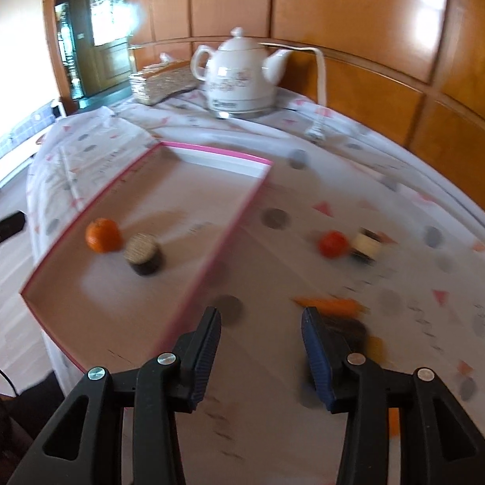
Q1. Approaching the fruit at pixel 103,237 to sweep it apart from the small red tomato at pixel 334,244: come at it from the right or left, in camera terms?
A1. Right

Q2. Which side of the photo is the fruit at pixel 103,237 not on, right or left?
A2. Right

